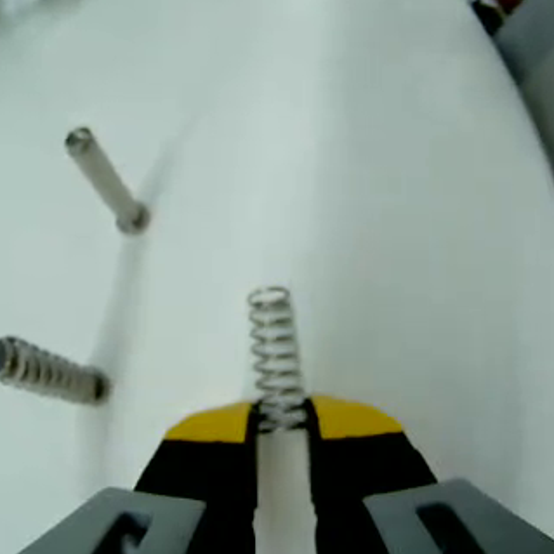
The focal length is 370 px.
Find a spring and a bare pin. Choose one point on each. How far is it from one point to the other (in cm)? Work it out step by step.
Spring: pixel (271, 346), depth ≈ 13.2 cm
Bare pin: pixel (108, 178), depth ≈ 13.6 cm
Offset in the image plane ≈ 9.1 cm
Depth offset = 13.6 − 13.2 = 0.4 cm
Straight-line distance = √(offset in the image plane² + depth offset²) = √(9.1² + 0.4²) = 9.1 cm
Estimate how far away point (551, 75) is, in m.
0.181
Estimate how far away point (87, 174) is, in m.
0.128
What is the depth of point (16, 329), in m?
0.141
